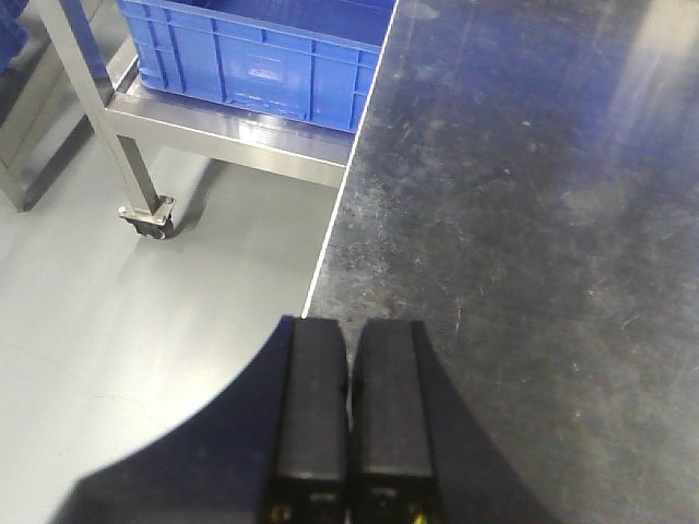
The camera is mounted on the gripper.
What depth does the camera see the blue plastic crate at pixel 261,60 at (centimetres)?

77.7 centimetres

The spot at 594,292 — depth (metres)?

0.271 metres

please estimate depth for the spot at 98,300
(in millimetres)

1117 millimetres

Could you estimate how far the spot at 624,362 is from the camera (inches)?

10.0 inches

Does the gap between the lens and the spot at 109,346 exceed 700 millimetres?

yes

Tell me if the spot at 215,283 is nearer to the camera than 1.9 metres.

yes

